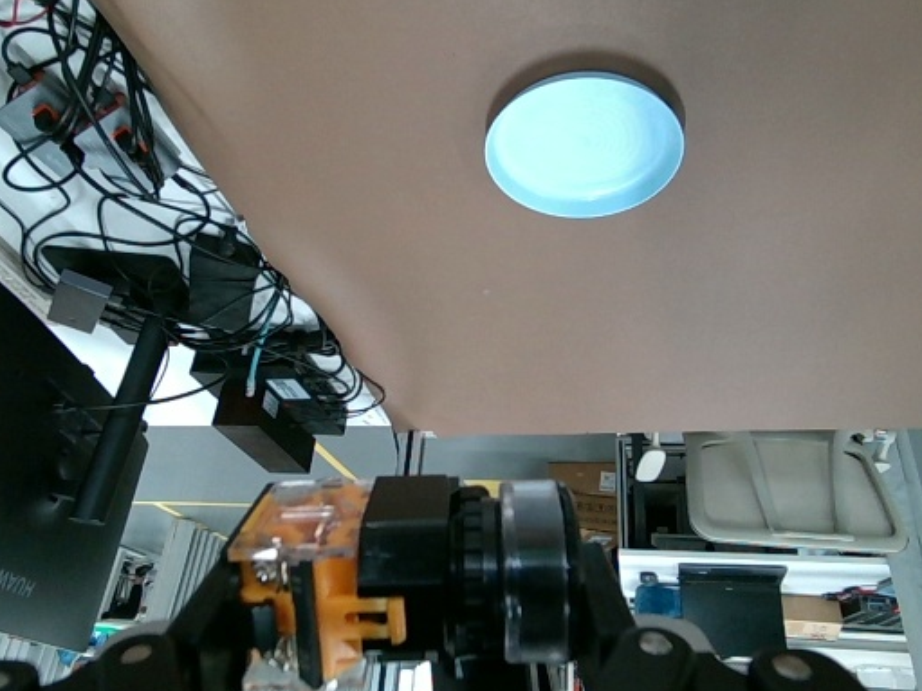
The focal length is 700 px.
The blue plate less wide than 81 mm? Write 1 for yes and 0 for no.
0
depth of the blue plate
678 mm
